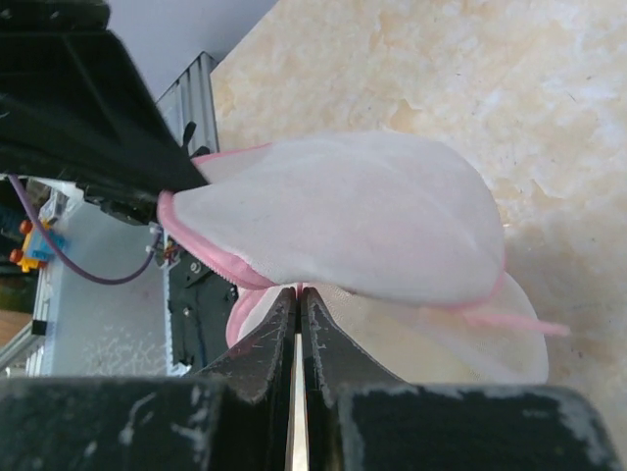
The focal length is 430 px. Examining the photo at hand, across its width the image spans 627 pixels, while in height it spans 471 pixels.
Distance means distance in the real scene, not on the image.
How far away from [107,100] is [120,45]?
26 millimetres

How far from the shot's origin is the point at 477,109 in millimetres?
342

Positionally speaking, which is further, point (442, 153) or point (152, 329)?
point (152, 329)

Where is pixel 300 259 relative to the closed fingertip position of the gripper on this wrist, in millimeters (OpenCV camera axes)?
(0, -13, 1)

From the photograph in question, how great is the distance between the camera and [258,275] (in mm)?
154

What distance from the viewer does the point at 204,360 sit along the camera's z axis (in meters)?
0.465

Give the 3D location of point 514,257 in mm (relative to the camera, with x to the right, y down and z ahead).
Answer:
(138, 15, 289)

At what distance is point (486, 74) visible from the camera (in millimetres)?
347

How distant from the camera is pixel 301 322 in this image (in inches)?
4.60

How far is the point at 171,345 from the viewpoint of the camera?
50.9 centimetres

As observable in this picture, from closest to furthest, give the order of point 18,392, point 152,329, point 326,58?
1. point 18,392
2. point 326,58
3. point 152,329

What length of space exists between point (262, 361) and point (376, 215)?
88mm

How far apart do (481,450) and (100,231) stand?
83.4cm

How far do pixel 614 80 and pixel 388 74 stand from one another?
0.195 metres

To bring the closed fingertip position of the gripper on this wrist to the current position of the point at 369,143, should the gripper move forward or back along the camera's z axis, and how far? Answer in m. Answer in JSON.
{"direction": "forward", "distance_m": 0.020}

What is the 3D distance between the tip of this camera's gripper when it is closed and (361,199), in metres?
0.043

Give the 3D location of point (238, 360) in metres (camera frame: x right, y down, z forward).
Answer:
(-0.015, 0.025, 0.083)

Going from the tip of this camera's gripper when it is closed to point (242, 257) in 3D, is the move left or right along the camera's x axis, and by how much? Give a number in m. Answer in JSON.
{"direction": "left", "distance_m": 0.021}

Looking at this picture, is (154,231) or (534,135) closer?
(534,135)

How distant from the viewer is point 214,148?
0.591 metres

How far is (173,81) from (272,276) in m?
0.698

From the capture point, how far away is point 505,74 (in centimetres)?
33.5

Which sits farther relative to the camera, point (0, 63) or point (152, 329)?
point (152, 329)

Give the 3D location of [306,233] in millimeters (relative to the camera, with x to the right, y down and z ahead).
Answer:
(-3, -1, 152)

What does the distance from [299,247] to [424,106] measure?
0.907ft

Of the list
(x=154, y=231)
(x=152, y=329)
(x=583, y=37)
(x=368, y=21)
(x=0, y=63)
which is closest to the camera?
(x=0, y=63)

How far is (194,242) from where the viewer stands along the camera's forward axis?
158mm
